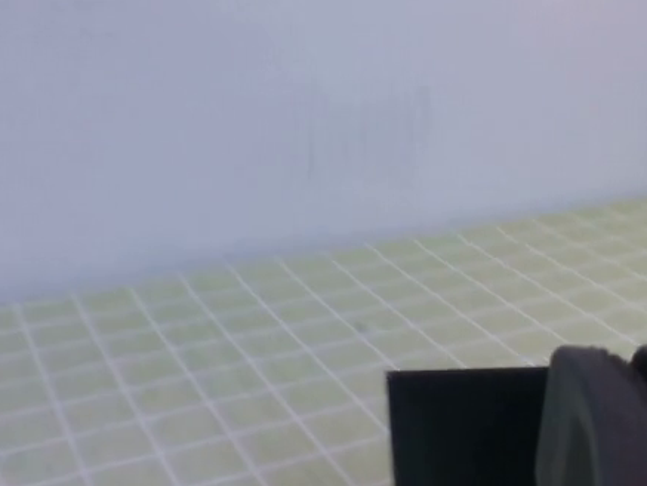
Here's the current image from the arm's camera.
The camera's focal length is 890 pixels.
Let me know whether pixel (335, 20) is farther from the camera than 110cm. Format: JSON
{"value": false}

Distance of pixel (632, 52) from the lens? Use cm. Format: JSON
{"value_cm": 95.3}

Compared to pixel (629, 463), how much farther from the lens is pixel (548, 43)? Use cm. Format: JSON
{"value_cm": 82.4}

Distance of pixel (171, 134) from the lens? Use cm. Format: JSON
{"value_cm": 76.3}

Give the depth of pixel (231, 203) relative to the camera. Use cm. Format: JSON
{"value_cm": 82.1}

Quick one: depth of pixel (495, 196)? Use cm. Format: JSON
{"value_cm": 95.9}

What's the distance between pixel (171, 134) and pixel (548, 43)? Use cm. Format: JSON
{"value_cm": 39.6}

